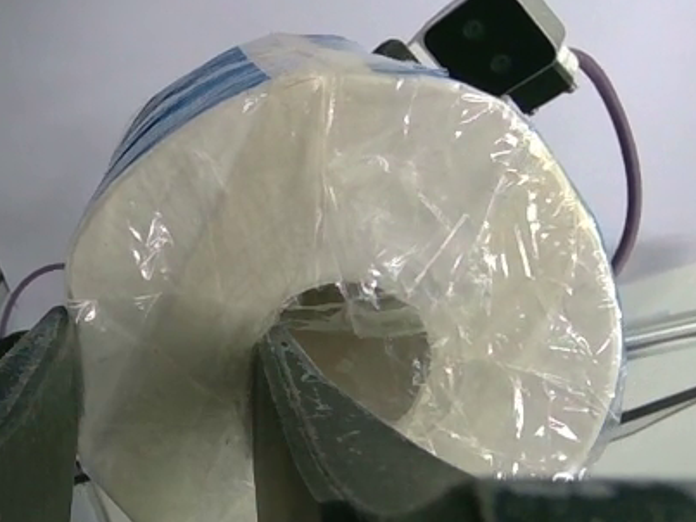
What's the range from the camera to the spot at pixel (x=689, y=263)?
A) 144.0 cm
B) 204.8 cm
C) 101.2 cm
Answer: C
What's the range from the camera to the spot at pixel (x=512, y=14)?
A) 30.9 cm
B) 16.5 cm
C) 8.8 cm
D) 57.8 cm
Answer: A
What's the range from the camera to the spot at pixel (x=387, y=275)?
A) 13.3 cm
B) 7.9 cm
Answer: A
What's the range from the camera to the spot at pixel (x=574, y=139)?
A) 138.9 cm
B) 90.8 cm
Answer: B
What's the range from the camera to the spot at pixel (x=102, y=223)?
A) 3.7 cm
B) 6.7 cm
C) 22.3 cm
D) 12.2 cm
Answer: D
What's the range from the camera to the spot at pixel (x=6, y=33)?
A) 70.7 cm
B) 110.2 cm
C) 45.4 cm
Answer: A
